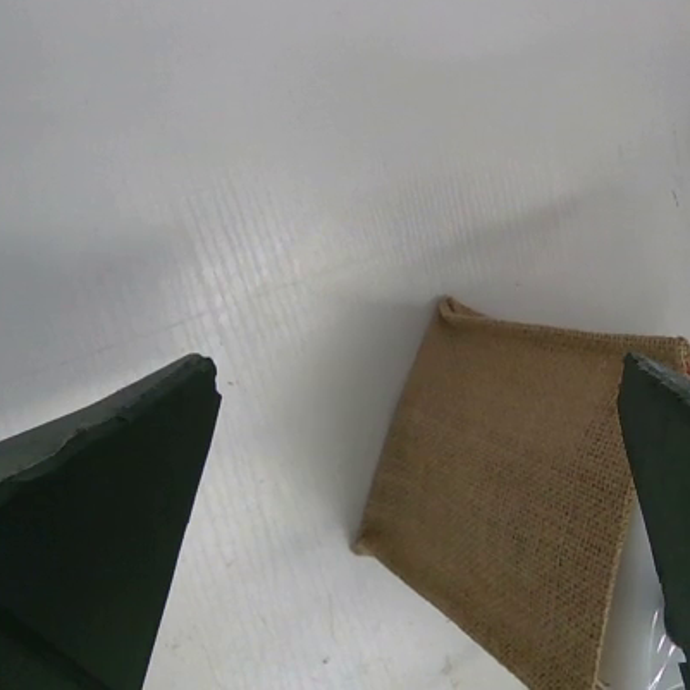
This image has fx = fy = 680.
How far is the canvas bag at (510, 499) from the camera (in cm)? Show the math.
Actual size ≈ 12.8 cm
Endpoints: (469, 633), (562, 331)
Apparent size = sqrt((562 - 469)^2 + (633 - 331)^2) = 316 px
Depth = focal length * actual size / apparent size = 680 * 12.8 / 316 = 27.5 cm
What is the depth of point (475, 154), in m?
0.366
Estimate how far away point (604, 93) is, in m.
0.415
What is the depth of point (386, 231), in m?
0.340
